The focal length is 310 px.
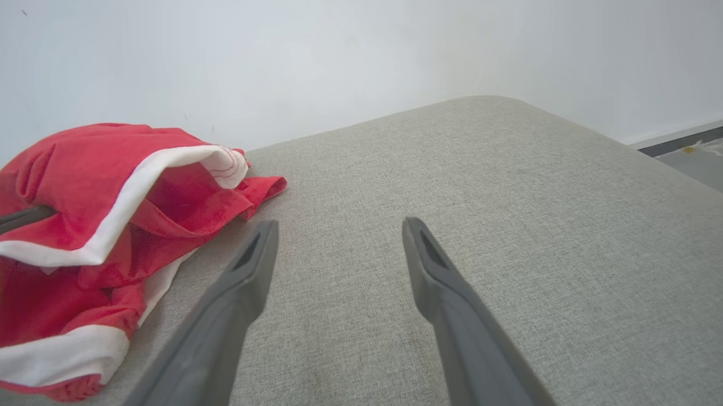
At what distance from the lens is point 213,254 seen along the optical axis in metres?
0.234

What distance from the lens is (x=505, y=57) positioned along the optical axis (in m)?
0.592

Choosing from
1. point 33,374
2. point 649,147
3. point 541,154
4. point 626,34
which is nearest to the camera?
point 33,374

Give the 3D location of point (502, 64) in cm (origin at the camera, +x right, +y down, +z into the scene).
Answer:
(26.7, -26.1, 59.7)

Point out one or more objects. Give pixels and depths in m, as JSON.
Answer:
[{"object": "garment", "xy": [91, 220], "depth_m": 0.162}]

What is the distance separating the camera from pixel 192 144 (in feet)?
0.646

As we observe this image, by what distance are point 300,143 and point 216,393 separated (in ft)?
1.233

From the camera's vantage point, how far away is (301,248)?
0.739ft

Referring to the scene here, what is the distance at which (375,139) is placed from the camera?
0.371 metres

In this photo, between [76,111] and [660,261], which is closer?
[660,261]

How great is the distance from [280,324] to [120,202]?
4.38 inches

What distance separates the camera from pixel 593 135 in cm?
31.2

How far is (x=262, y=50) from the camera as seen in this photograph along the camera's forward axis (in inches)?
20.27

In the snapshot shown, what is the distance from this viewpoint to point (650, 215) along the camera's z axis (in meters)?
0.205

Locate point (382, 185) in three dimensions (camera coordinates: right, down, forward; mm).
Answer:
(19, -16, 277)

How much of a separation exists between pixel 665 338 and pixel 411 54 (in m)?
0.536

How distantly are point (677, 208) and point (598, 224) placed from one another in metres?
0.059

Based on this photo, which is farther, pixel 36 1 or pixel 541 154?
pixel 36 1
